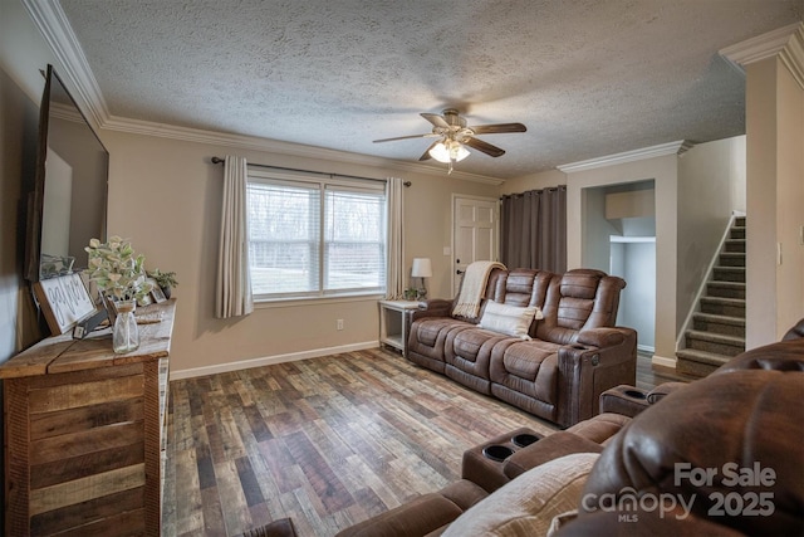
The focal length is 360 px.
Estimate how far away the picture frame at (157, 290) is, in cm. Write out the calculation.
Endpoints: (155, 279), (155, 303)
Physical size: about 20.0 cm
Size in the image = 303 - 279 = 24 px
Depth = focal length * physical size / size in the image = 360 * 20.0 / 24 = 300.0 cm
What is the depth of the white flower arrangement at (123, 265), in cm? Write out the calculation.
Endpoints: (86, 271), (145, 271)
Physical size: about 25.3 cm
Size in the image = 145 - 86 = 59 px
Depth = focal length * physical size / size in the image = 360 * 25.3 / 59 = 154.4 cm
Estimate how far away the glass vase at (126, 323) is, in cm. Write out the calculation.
Endpoints: (126, 300), (126, 353)
Physical size: about 22.1 cm
Size in the image = 353 - 300 = 53 px
Depth = focal length * physical size / size in the image = 360 * 22.1 / 53 = 150.1 cm
